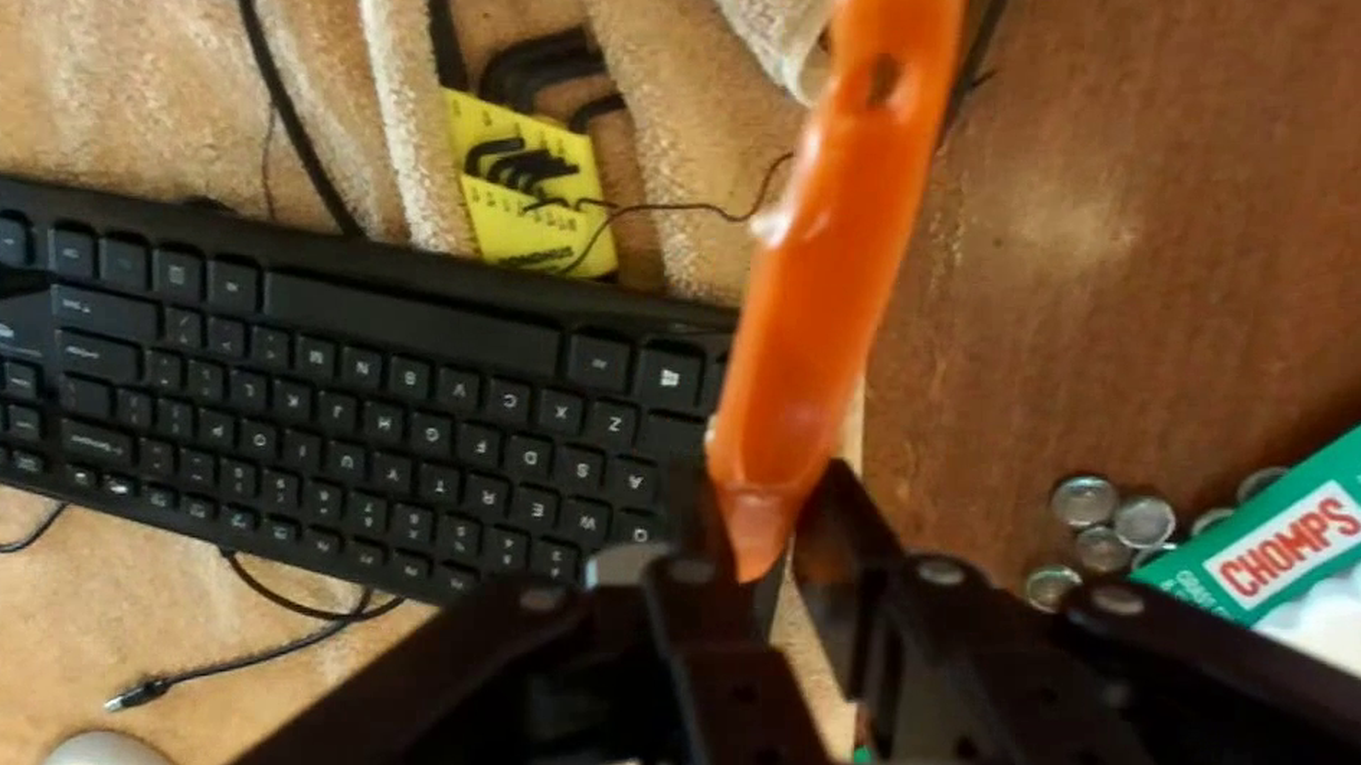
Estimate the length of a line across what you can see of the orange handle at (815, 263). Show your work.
Real size ~ 1.7 cm
Edges: (756, 244), (891, 289)
Apparent size = sqrt((891 - 756)**2 + (289 - 244)**2) = 142 px
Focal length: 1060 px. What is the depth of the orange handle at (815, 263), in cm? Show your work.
Depth = focal length * real size / apparent size = 1060 * 1.7 / 142 = 12.7 cm
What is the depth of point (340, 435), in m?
0.396
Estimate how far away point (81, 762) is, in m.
0.525
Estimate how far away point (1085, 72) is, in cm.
31.4
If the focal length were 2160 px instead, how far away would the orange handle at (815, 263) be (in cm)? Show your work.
Depth = focal length * real size / apparent size = 2160 * 1.7 / 142 = 25.9 cm
